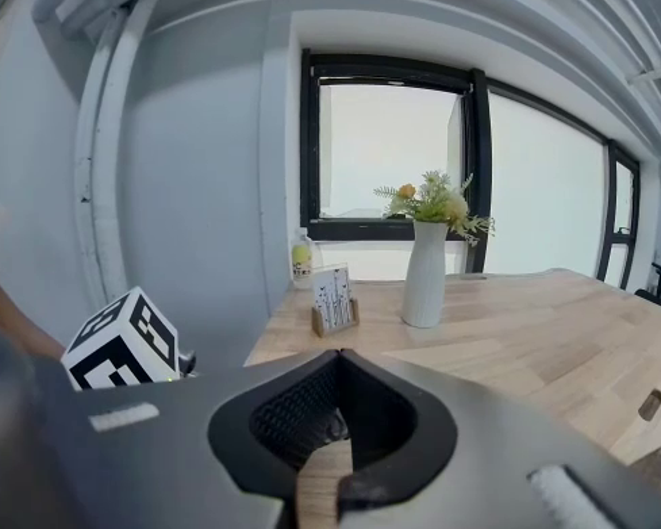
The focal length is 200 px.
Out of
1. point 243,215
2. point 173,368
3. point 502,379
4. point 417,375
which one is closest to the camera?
point 417,375

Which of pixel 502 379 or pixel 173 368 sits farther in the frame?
pixel 502 379

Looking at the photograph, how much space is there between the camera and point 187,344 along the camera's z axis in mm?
860

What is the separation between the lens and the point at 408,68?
2.244ft

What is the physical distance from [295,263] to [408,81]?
0.98 metres

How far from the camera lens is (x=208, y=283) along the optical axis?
0.76m

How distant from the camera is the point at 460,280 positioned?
0.68m

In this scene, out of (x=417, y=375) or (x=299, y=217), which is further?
(x=299, y=217)

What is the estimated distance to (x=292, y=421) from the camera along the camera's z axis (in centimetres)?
7.4

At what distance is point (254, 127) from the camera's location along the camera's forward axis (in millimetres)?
585

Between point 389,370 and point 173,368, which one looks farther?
point 173,368

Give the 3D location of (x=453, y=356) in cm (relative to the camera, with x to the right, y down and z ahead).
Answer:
(22.9, 17.6, 33.3)

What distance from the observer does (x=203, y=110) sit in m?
0.56

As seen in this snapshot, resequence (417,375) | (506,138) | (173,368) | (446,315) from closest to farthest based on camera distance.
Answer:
(417,375) < (173,368) < (446,315) < (506,138)

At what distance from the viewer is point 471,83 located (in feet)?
2.19

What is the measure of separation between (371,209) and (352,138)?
0.36 meters

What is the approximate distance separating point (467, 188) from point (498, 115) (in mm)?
488

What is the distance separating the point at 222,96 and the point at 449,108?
105.1 cm

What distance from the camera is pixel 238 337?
82.4 cm

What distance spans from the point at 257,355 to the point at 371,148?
97.0 cm

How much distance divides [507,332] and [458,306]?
151 millimetres

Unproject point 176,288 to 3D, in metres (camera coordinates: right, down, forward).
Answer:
(-0.668, 0.114, 0.773)

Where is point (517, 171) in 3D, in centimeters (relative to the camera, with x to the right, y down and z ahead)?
(104.1, -50.6, 81.9)
